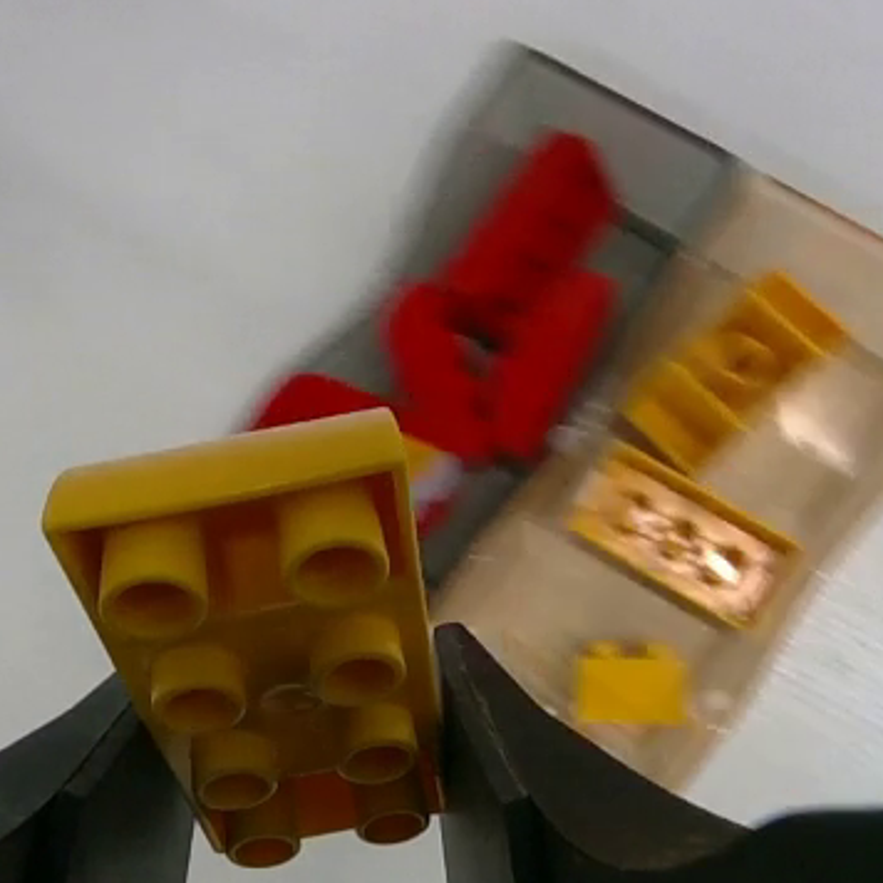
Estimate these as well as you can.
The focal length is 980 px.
[INFO] the yellow lego at column 241, row 571 est. width: 3.2 cm
[INFO] the yellow lego at column 241, row 571 depth estimate: 9.4 cm
